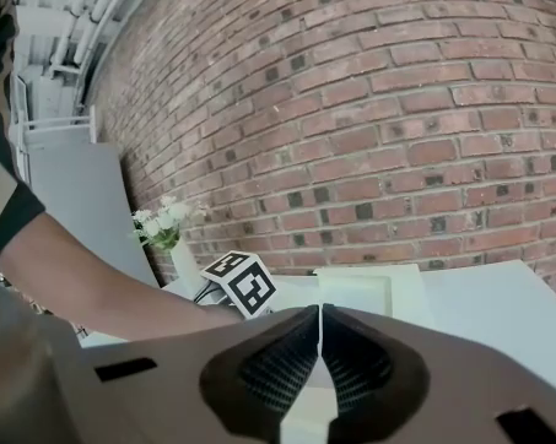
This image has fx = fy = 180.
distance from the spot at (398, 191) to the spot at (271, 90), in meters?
around 0.42 meters
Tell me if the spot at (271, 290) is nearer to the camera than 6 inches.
no
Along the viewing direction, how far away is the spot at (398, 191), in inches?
around 14 inches
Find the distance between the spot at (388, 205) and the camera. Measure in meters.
around 0.38 meters
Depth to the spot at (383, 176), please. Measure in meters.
around 0.36 meters
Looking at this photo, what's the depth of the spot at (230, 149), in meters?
around 0.55 meters
